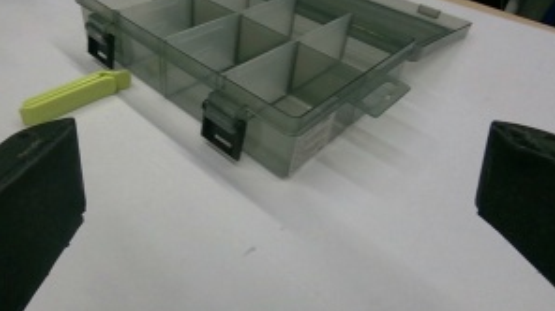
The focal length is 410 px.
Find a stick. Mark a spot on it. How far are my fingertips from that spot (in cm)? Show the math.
Where the fingertips would meet: at (277, 131), depth ~ 11.2 cm
Stick: at (74, 96), depth ~ 23.6 cm
Forward = object depth - fingertip depth = 23.6 - 11.2 = 12.4 cm
Right of the fingertips ~ -10.8 cm
Down from the fingertips ~ -1.3 cm
Straight-line distance = sqrt(forward**2 + right**2 + down**2) = sqrt(12.4**2 + (-10.8)**2 + (-1.3)**2) = 16.5 cm
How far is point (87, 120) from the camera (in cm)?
23.2
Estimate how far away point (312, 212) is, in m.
0.193
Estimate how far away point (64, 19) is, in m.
0.334
